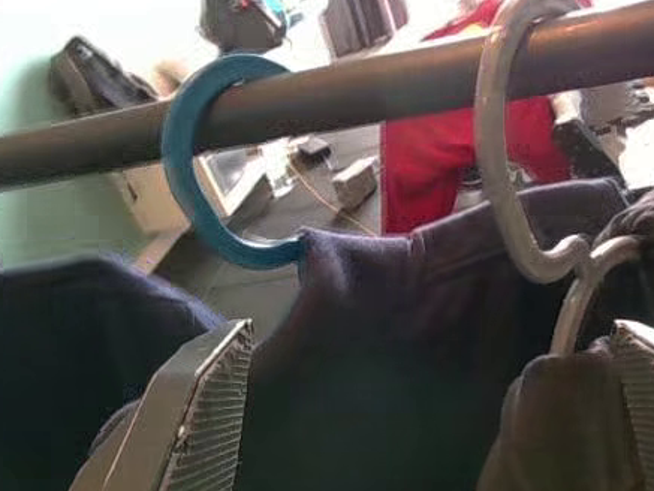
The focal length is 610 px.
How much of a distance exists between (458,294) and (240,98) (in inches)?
3.40

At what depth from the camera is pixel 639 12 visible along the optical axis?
14.4 centimetres

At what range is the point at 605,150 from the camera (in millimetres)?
991

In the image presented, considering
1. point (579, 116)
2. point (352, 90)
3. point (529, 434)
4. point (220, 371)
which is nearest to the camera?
point (220, 371)

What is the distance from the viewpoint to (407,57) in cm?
16.5

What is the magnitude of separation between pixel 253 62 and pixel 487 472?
0.426 feet

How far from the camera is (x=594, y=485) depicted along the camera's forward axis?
127 mm

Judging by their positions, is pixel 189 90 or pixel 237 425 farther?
pixel 189 90

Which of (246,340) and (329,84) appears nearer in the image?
(246,340)

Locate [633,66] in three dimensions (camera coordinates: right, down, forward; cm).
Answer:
(7.8, -4.5, 14.7)

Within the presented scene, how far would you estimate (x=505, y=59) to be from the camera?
0.138 metres

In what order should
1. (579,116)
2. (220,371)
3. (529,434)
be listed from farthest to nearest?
(579,116), (529,434), (220,371)

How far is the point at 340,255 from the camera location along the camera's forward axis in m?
0.174

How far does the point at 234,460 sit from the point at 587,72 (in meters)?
0.125

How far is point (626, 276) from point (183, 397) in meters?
0.134

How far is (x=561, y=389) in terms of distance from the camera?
13.2 centimetres

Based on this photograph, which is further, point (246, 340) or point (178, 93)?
point (178, 93)

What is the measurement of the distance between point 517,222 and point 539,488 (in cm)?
6.0

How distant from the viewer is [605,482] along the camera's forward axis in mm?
127

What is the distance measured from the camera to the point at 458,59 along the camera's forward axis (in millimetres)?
158

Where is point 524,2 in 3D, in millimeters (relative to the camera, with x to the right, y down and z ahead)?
(47, -58, 140)

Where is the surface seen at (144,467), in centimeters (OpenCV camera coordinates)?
(-2.2, 2.7, 7.4)

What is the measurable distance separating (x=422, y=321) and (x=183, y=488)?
105mm
